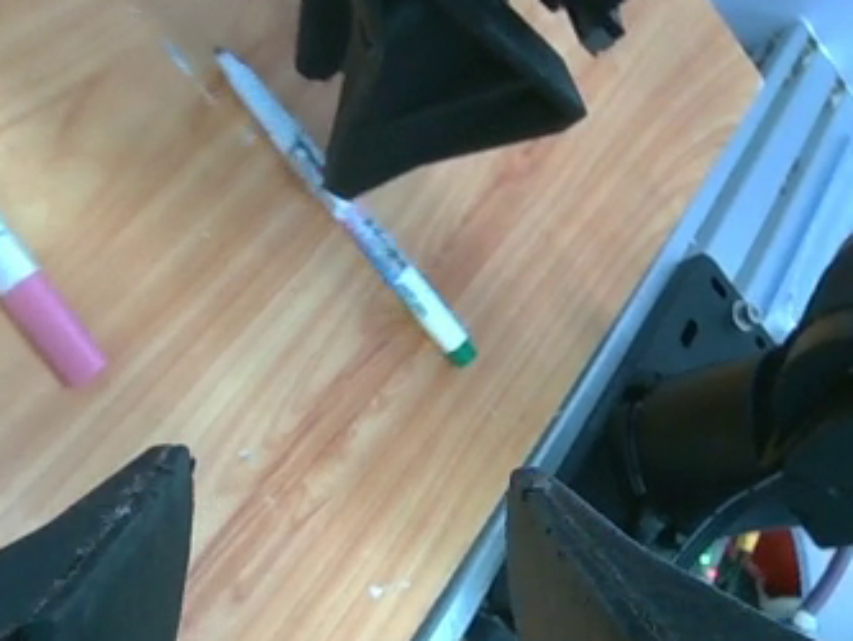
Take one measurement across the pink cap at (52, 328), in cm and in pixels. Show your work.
Physical size ~ 3.1 cm
Edge pixels: (18, 283), (91, 379)
Size in the image = sqrt((91 - 18)**2 + (379 - 283)**2) = 121 px
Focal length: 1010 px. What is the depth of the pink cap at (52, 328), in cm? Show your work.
Depth = focal length * physical size / size in the image = 1010 * 3.1 / 121 = 25.9 cm
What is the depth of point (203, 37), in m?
0.319
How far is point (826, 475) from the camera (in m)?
0.285
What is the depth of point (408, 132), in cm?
27.2
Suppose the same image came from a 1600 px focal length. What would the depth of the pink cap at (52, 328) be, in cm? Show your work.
Depth = focal length * physical size / size in the image = 1600 * 3.1 / 121 = 41.0 cm
